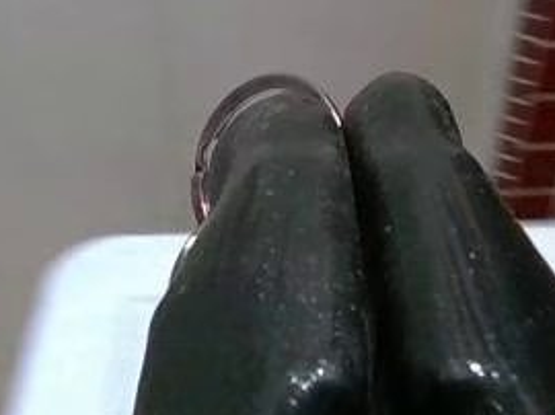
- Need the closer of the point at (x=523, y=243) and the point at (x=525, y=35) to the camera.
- The point at (x=523, y=243).
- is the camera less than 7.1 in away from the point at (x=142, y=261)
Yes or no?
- No.
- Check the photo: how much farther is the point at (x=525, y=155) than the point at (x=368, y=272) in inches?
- 27.3 in.
